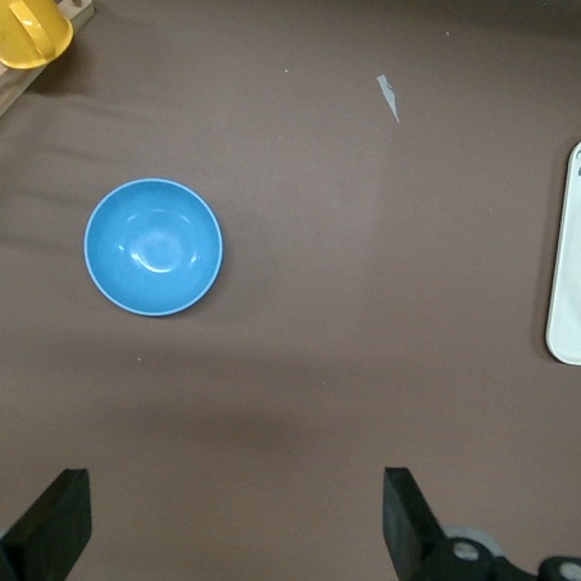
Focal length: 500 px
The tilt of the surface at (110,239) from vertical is 44°.
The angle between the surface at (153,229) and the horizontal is 13°.
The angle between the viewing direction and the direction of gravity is 7°.
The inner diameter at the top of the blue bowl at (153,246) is 4.7 inches.
